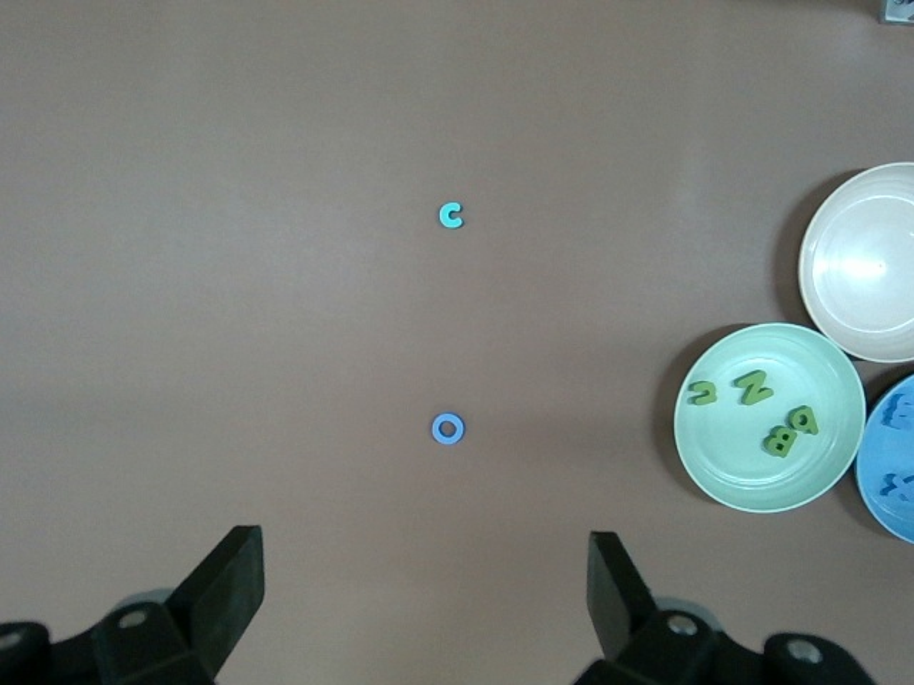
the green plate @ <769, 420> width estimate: 19 cm
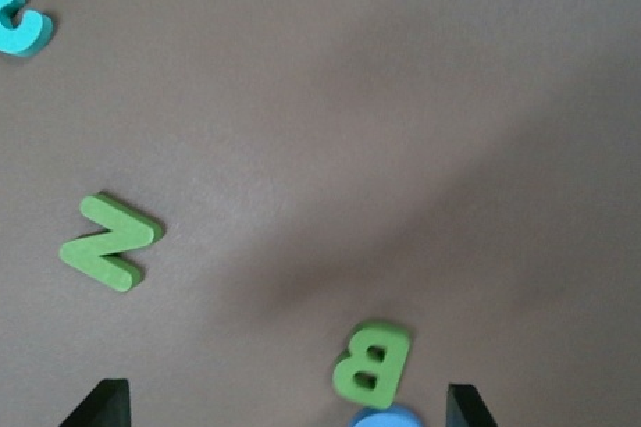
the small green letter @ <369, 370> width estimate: 2 cm
